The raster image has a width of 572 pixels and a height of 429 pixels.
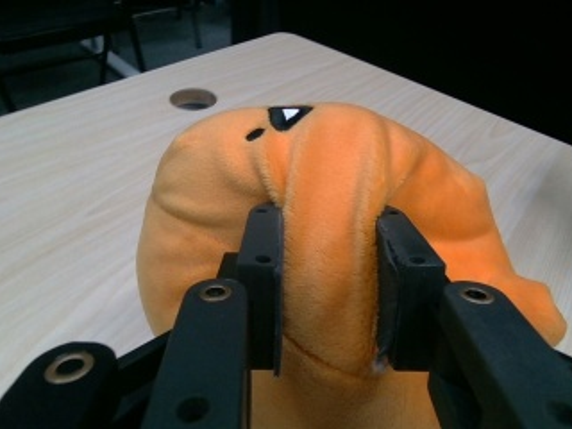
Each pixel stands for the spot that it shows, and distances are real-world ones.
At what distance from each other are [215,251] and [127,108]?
1.048ft

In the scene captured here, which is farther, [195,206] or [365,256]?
[195,206]

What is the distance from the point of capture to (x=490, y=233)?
153mm

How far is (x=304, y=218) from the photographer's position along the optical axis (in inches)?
3.91

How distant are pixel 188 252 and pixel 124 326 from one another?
0.118 m

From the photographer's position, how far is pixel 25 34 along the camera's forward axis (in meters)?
1.059

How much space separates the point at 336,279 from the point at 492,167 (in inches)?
13.79

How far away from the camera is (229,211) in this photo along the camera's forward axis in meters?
0.123

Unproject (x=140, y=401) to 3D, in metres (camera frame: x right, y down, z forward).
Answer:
(-0.024, 0.030, 0.063)

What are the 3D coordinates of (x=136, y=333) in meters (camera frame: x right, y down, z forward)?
(-0.084, 0.067, 0.218)

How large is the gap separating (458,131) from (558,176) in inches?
4.21

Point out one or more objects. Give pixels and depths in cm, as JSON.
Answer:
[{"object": "plush", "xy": [342, 168], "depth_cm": 10.7}]

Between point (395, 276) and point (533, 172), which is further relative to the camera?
point (533, 172)

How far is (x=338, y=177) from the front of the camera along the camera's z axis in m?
0.105

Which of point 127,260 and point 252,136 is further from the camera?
point 127,260

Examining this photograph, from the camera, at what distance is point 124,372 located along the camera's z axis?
6.5 centimetres

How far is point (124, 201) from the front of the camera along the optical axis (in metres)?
0.294

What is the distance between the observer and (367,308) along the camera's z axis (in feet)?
0.309
